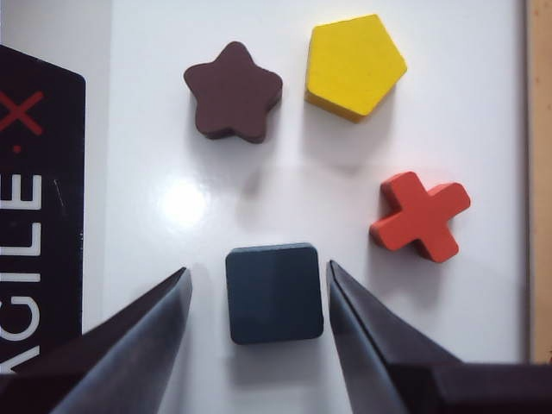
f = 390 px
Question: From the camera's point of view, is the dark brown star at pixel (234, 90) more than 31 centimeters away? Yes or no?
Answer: no

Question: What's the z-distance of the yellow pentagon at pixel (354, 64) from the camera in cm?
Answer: 14.1 centimeters

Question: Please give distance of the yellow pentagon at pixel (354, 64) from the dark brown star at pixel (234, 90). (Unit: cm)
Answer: 4.4 centimeters

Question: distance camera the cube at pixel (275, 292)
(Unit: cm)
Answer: 13.4 centimeters

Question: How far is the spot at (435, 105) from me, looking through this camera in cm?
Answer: 15.4 centimeters

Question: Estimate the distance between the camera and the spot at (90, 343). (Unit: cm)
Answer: 6.7 centimeters

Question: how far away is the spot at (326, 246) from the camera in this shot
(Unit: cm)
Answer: 15.3 centimeters

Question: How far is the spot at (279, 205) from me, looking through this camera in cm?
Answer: 15.2 centimeters

